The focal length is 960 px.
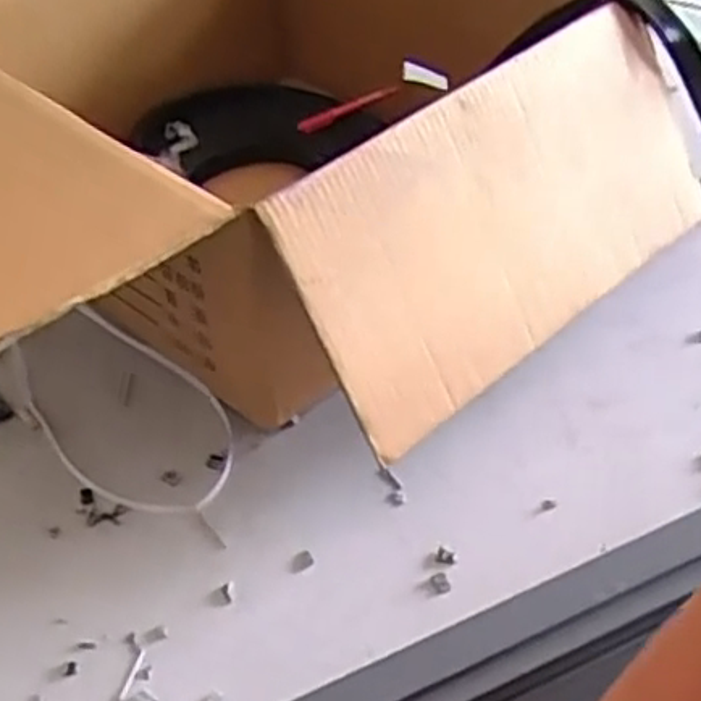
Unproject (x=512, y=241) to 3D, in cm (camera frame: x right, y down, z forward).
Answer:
(14.7, -9.8, 90.5)

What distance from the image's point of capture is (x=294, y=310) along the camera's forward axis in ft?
2.621

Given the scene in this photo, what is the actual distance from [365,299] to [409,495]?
190 mm

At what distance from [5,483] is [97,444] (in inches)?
3.68

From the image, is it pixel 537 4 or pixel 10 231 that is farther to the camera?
pixel 537 4

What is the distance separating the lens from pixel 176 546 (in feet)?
2.705

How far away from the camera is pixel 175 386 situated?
0.975 meters

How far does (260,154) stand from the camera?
123.9 centimetres

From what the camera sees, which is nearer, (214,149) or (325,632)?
(325,632)

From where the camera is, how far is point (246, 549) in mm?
825

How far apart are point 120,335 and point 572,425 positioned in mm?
469

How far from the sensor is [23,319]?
25.19 inches

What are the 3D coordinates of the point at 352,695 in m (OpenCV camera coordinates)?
(0.001, 0.175, 0.478)

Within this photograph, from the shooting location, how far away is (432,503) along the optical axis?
0.856m

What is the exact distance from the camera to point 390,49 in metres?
1.218

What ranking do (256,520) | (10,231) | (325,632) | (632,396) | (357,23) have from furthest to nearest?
(357,23) > (632,396) > (256,520) > (325,632) > (10,231)

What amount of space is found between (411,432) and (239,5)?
2.216ft

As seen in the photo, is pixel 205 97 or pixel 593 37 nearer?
pixel 593 37

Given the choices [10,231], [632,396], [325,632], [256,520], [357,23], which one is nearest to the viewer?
[10,231]

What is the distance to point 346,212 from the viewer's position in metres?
0.781

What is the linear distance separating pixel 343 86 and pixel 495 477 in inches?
24.54

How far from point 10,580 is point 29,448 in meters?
0.149

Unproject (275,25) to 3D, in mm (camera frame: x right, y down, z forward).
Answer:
(-96, -407, 1234)
